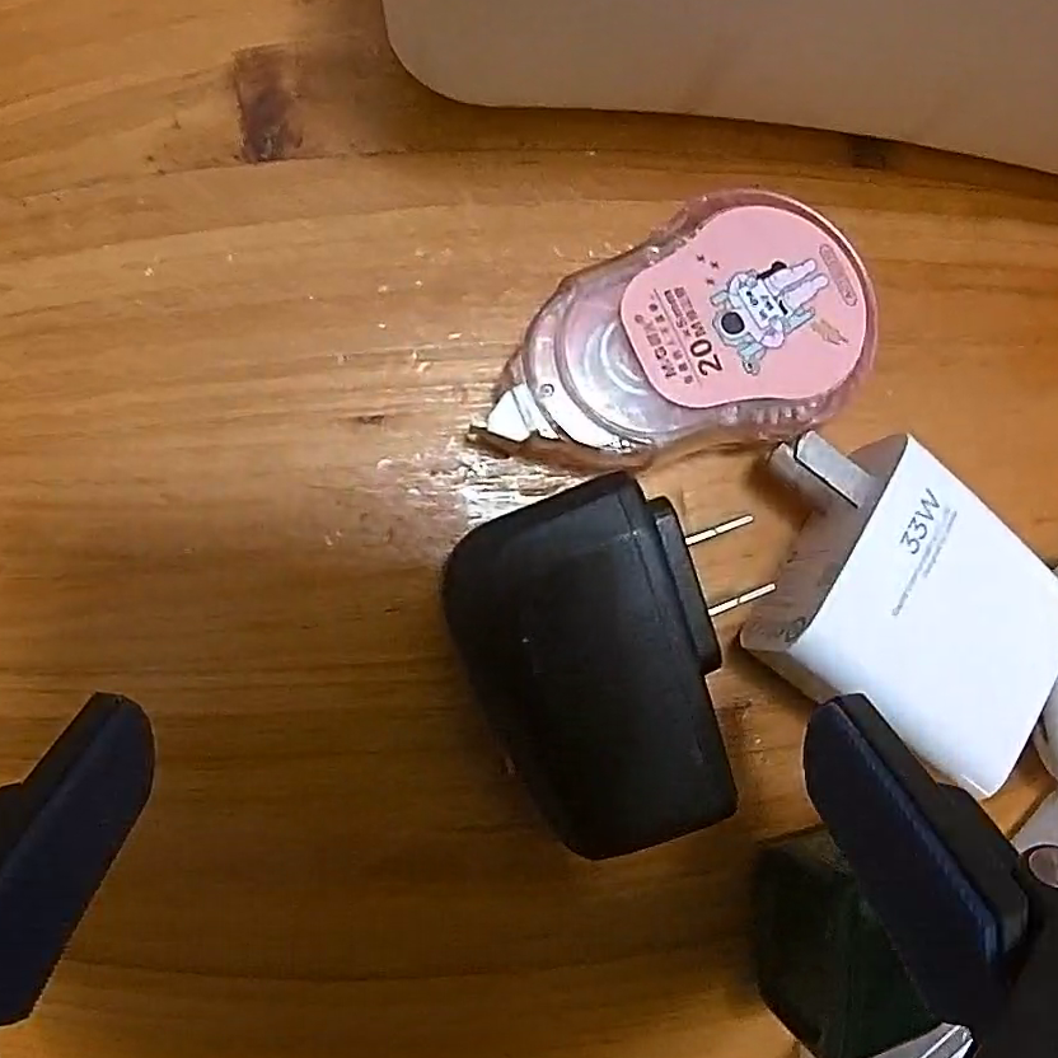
- Splitting the image down the middle and listing items per half, on which half's list, right or left, does the pink tape dispenser not appear?
- left
- If this photo were printed as a transparency, would the pink tape dispenser appear on the right or left when viewed face-up?
- right
- If the white charger near [916, 608] were packed so it is in the same image column as the black charger near [585, 659], would that mean pushing it left?
- yes
- Measuring x from the photo's centre, increasing to the right, is the white charger near [916, 608]'s horizontal error negative or positive?
- positive
